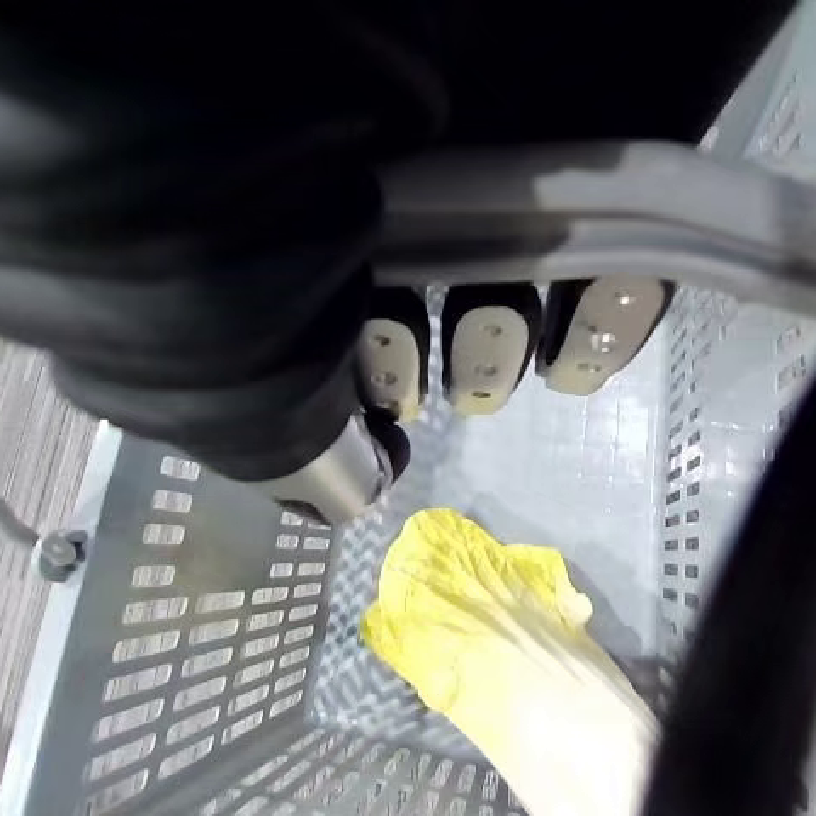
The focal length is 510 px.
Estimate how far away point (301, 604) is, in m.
0.35
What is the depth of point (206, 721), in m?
0.27
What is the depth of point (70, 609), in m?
0.19
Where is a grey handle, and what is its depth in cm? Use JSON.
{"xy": [633, 194], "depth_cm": 6.4}
